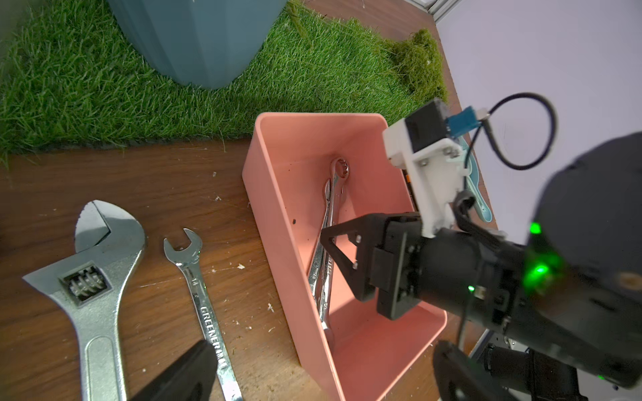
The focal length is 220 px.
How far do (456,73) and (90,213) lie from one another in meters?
0.82

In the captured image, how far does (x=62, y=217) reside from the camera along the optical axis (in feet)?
0.54

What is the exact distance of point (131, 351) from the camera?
0.17 m

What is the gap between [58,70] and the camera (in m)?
0.17

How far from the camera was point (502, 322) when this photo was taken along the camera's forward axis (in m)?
0.13

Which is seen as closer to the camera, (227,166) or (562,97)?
(227,166)

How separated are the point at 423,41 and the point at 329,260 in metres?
0.41

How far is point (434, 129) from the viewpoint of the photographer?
0.16 meters

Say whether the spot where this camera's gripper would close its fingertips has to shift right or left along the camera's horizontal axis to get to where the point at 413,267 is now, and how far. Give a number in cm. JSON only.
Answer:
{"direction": "right", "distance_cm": 6.8}

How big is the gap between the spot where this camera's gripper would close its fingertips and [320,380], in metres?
0.13

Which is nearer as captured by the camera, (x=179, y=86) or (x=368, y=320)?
(x=179, y=86)

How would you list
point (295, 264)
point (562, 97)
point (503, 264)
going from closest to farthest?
point (503, 264), point (295, 264), point (562, 97)

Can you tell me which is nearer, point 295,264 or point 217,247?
point 295,264

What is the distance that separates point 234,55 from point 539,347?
0.28 metres

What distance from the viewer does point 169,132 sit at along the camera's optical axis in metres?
0.20

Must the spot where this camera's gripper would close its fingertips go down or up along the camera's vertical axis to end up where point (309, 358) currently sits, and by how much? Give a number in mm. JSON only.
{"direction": "down", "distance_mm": 74}

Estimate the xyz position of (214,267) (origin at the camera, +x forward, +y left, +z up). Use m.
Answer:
(0.212, 0.100, -0.049)

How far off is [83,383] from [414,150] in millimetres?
276

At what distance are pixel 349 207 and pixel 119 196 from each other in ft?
0.81

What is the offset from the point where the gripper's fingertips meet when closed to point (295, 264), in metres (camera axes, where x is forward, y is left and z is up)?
(0.078, 0.020, 0.013)

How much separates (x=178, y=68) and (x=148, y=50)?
0.02 metres

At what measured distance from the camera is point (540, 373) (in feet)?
1.16

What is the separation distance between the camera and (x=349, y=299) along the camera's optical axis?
0.946ft

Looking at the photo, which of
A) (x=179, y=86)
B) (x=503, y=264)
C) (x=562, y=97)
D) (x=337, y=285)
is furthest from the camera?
(x=562, y=97)

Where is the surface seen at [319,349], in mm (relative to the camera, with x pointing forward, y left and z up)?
(175, 1, -100)

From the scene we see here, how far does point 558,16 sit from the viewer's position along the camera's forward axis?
1.595 ft

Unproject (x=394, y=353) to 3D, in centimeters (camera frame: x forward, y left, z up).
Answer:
(23.1, -7.5, -13.6)
